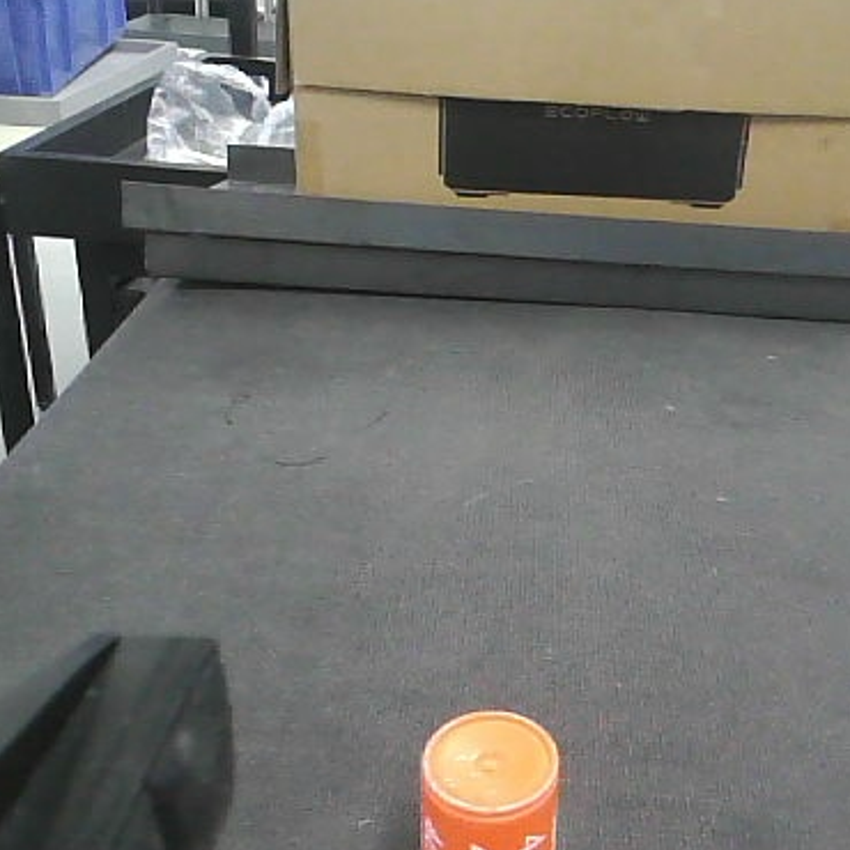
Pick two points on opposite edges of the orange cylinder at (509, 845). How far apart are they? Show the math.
True size ≈ 4.4 cm
Opposite edges: (421, 845), (557, 845)
Size in the image = 557 - 421 = 136 px
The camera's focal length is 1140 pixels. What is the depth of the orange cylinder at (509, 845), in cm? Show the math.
Depth = focal length * true size / size in the image = 1140 * 4.4 / 136 = 36.9 cm
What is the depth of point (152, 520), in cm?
62.1
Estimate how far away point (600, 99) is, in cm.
85.7
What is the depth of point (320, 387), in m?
0.767
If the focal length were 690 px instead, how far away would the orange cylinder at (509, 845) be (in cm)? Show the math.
Depth = focal length * true size / size in the image = 690 * 4.4 / 136 = 22.3 cm
